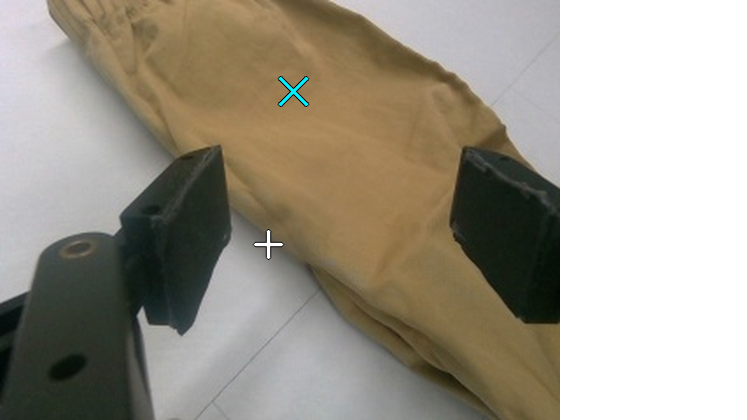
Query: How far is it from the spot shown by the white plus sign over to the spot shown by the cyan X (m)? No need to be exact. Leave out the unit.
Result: 0.09
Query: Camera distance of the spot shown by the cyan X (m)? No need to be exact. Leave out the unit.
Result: 0.23
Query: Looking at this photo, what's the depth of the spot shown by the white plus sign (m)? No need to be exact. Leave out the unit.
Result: 0.19
